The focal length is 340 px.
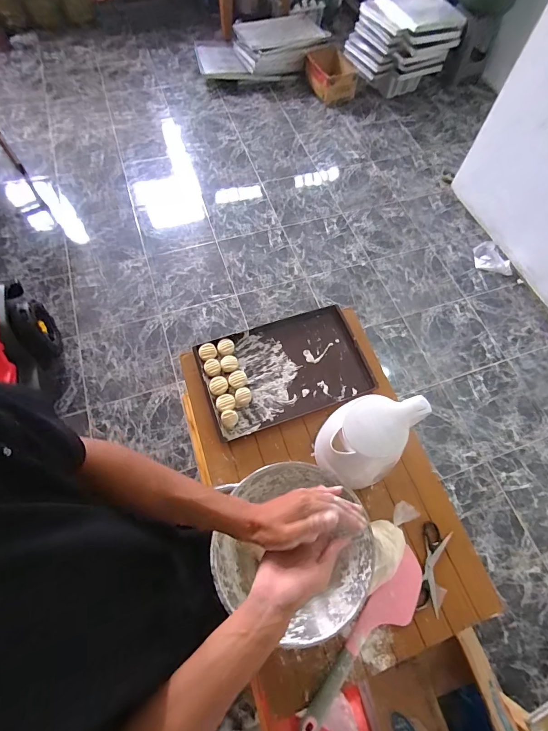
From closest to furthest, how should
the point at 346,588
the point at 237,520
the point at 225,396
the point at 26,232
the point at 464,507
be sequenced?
the point at 237,520, the point at 346,588, the point at 225,396, the point at 464,507, the point at 26,232

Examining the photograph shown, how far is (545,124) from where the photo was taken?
1.604m

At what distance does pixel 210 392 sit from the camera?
2.483 feet

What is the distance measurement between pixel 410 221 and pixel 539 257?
0.702 m

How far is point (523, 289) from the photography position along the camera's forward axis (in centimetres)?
178.1

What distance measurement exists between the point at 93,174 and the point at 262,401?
6.461ft

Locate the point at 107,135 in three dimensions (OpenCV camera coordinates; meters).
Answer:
(-1.049, -1.449, 2.242)

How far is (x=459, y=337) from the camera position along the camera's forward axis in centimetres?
170.1

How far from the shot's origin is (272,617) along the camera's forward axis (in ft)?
1.248

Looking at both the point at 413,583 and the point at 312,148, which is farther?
the point at 312,148

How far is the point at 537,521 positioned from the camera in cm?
131.9

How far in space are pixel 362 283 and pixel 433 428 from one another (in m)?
0.823

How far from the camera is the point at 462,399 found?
5.114ft

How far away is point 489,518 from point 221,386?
1.271 meters

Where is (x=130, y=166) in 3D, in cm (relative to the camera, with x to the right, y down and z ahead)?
(-84.1, -117.0, 208.0)

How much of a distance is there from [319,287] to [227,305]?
0.494 metres

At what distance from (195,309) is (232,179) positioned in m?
0.994

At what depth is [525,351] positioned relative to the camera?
1.642m

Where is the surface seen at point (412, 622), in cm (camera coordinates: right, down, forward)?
(23.9, 44.4, 57.8)

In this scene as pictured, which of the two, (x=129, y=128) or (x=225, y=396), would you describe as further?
(x=129, y=128)

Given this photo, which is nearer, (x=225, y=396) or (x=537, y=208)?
(x=225, y=396)

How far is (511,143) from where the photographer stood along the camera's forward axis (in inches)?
69.30

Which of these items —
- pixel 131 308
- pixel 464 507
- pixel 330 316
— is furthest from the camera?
pixel 131 308
